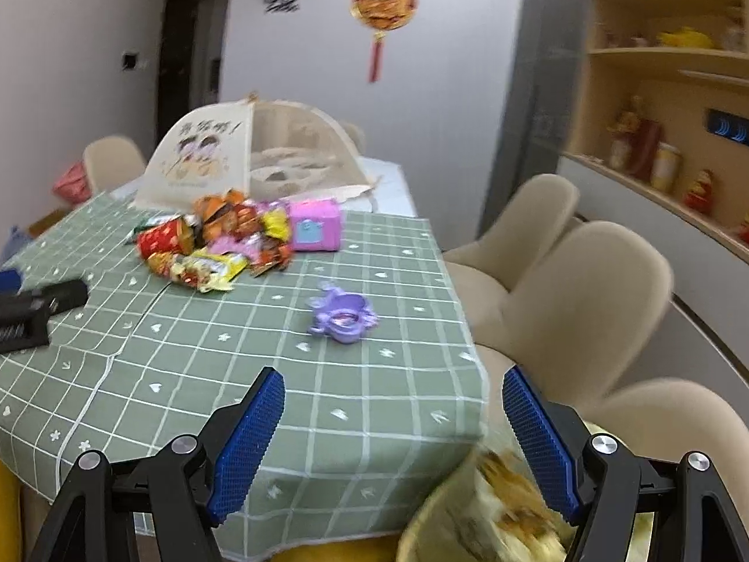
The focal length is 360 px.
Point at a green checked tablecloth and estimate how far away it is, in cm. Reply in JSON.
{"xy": [160, 355], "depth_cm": 34.6}
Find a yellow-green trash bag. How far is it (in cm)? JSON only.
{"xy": [486, 547], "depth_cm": 18.5}
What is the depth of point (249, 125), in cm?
71.4
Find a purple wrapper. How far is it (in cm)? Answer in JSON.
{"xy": [235, 246], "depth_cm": 54.0}
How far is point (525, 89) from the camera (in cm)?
167.5
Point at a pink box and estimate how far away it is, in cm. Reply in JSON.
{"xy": [314, 226], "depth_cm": 58.3}
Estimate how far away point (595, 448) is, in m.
0.074
